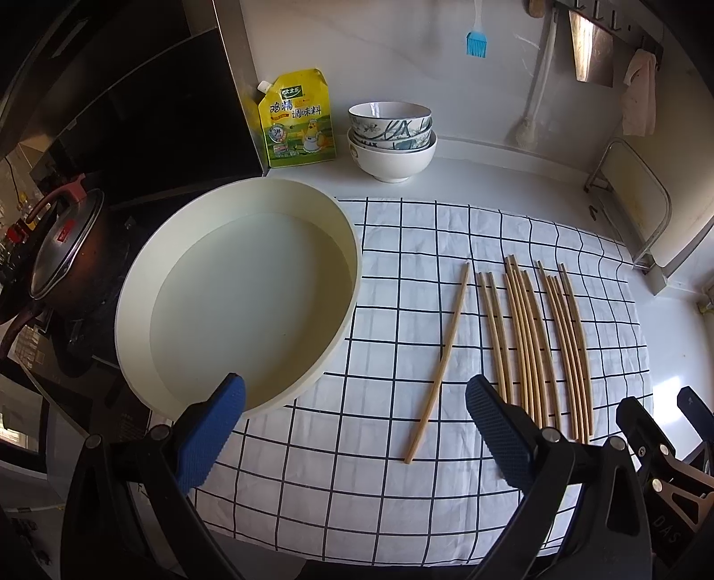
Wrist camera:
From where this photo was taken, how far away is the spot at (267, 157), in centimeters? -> 44.2 cm
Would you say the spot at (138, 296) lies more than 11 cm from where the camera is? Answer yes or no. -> Yes
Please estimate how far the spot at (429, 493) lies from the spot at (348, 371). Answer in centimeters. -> 14.8 cm
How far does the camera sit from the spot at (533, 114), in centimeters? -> 32.2 cm
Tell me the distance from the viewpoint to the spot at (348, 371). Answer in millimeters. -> 268 mm
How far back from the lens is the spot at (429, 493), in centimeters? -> 20.2 cm
